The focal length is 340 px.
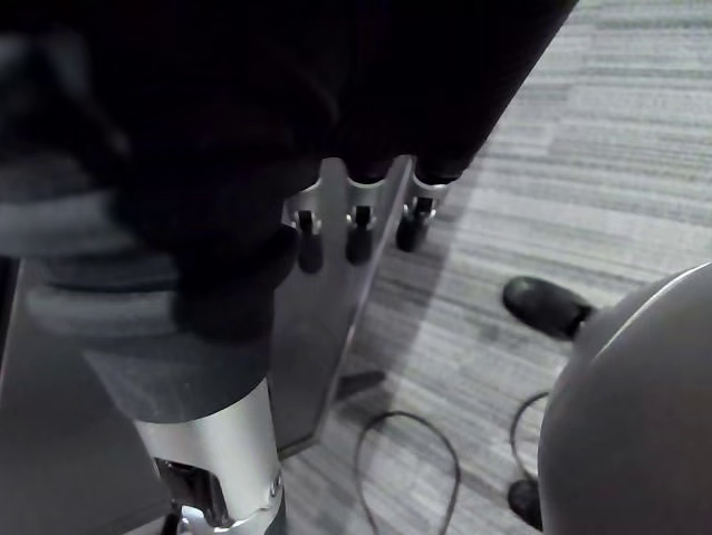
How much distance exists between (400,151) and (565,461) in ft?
0.531

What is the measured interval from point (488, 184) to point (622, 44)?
0.850 feet

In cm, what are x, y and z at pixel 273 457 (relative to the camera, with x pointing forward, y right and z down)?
(16.0, -4.0, 9.3)

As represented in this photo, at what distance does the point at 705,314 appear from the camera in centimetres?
14.0

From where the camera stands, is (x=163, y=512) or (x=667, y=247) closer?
(x=163, y=512)

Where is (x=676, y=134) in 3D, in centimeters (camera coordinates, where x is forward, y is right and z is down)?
(45.9, 43.3, -17.9)

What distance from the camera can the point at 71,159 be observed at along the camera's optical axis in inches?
2.38

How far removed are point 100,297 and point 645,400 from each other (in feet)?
0.663

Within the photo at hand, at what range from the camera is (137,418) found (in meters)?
0.114

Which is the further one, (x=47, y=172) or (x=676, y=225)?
(x=676, y=225)

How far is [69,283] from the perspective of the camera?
8.2 centimetres

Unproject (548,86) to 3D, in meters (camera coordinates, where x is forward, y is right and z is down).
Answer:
(0.542, 0.303, -0.285)

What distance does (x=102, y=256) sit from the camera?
0.075 meters

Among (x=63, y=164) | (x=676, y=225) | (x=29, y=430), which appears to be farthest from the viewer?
(x=676, y=225)

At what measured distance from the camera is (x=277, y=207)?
0.088 meters

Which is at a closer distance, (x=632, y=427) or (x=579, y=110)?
(x=632, y=427)

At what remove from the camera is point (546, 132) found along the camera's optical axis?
0.537 m

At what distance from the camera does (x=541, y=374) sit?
509mm

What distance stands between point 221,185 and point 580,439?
0.606ft

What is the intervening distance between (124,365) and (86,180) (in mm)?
61

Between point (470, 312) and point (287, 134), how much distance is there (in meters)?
0.549

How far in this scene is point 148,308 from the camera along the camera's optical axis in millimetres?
87

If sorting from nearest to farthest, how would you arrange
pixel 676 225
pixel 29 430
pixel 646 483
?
pixel 646 483 < pixel 29 430 < pixel 676 225
